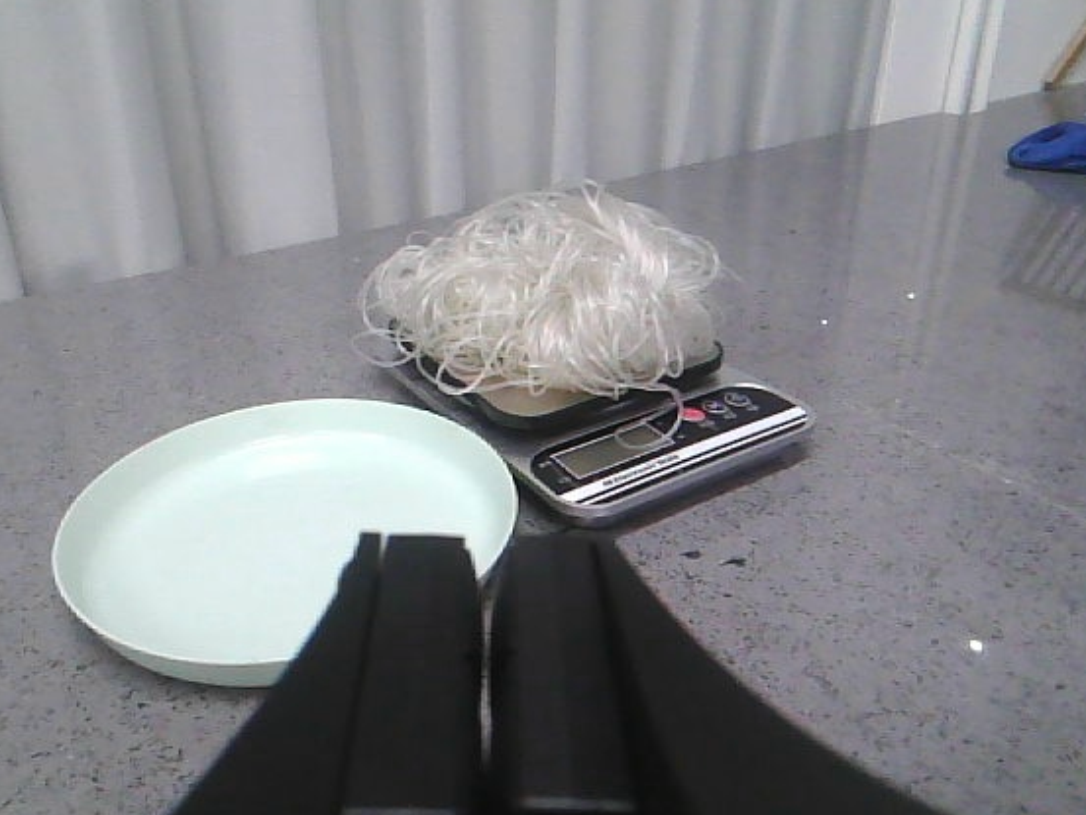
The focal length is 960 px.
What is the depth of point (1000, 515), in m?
0.41
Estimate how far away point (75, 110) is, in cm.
66.4
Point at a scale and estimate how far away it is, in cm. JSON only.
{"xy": [597, 458], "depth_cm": 42.0}
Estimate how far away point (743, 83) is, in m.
1.00
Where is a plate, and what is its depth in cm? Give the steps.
Position in the image: (201, 556)
Opposite edges: (88, 624), (471, 432)
Apparent size = sqrt((471 - 88)**2 + (624 - 432)**2) = 428 px
True size ~ 17.6 cm
Distance = focal length * true size / apparent size = 960 * 17.6 / 428 = 39.5 cm
